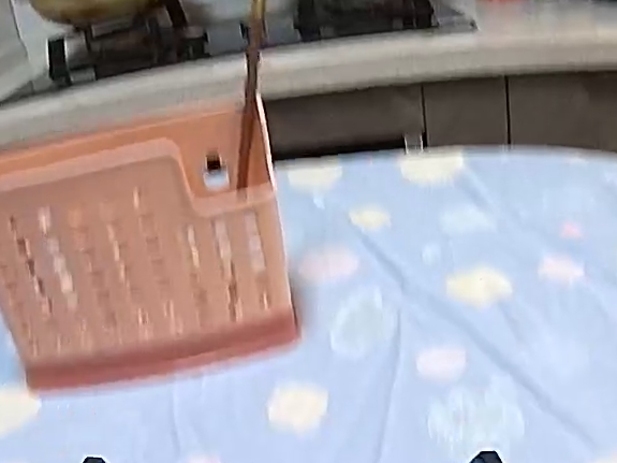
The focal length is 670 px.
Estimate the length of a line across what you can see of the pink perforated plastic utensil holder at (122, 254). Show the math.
Real span ≈ 15.6 cm
Edges: (102, 131), (155, 375)
Span in the image = sqrt((155 - 102)^2 + (375 - 131)^2) = 250 px
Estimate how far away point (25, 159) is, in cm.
39.2
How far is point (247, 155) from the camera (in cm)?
39.5
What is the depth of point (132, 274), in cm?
38.1
